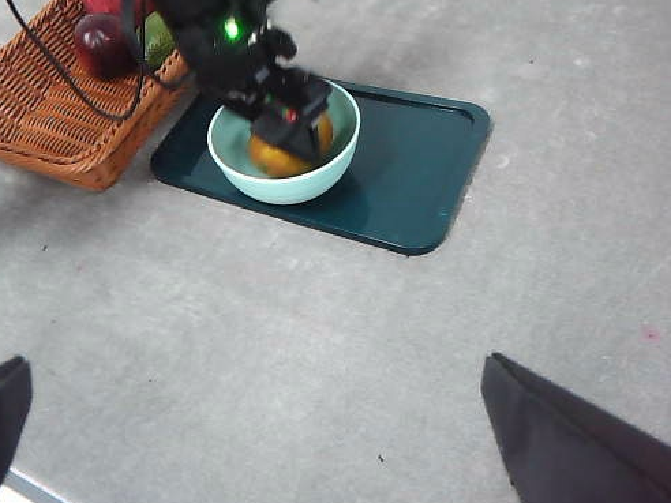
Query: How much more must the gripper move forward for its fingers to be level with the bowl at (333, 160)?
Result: 340 mm
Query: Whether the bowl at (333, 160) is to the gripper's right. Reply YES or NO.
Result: YES
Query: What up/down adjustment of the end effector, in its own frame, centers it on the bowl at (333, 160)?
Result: down: 47 mm
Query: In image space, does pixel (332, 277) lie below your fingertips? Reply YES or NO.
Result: NO
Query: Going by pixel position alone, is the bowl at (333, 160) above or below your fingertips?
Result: above
